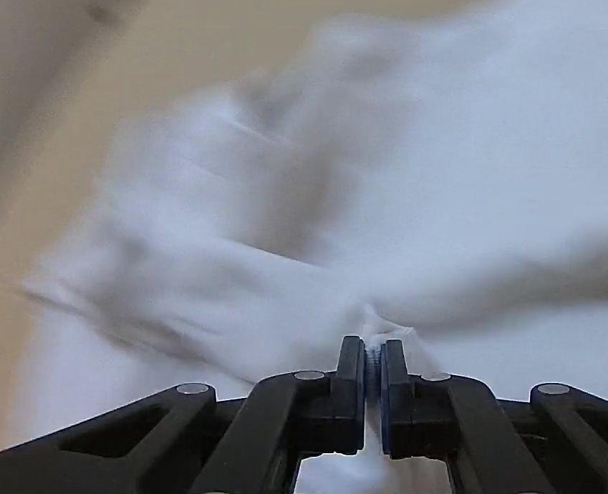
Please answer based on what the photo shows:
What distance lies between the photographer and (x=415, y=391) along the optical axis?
0.099 m

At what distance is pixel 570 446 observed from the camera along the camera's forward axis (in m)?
0.069

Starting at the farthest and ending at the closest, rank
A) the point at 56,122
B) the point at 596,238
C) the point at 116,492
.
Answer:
the point at 56,122, the point at 596,238, the point at 116,492

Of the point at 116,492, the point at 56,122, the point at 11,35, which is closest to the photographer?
the point at 116,492

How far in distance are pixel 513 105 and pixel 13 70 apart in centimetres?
191.0

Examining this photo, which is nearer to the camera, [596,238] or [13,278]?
[596,238]

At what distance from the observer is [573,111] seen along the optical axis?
0.176 m

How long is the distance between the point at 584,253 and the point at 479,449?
9.7 cm

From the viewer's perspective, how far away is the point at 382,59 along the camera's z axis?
0.254 metres

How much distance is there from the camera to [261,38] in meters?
0.473

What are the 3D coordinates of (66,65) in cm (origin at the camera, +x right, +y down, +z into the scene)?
(-91.7, -66.7, 181.9)

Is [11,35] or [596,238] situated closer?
[596,238]

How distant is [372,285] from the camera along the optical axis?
0.177 m

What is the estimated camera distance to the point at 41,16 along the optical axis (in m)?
1.718

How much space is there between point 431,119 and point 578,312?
0.108 metres

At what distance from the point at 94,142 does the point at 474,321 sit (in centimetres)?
50.5

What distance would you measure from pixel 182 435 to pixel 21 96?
195.1 cm

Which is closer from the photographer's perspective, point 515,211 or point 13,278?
point 515,211

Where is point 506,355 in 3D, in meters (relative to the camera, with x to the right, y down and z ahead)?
(0.061, 0.034, 0.155)

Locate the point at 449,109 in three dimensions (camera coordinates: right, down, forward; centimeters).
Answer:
(6.1, -5.9, 21.8)

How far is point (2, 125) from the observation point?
63.09 inches

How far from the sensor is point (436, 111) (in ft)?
0.725

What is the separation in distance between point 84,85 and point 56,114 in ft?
0.200
